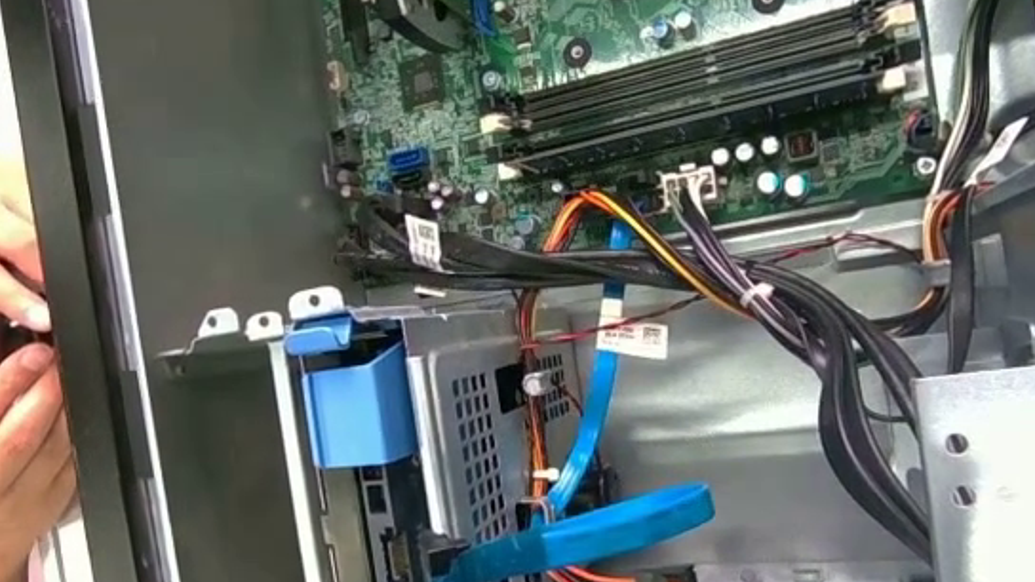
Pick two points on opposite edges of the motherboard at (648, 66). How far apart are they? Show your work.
Real size ~ 24.5 cm
Opposite edges: (330, 66), (923, 66)
Size in the image = 923 - 330 = 593 px
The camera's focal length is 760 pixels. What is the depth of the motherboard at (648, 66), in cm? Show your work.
Depth = focal length * real size / size in the image = 760 * 24.5 / 593 = 31.4 cm
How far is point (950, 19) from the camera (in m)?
0.26
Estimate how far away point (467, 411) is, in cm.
22.8
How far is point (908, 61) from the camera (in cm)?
25.0
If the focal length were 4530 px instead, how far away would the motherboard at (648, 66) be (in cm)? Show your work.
Depth = focal length * real size / size in the image = 4530 * 24.5 / 593 = 187.2 cm
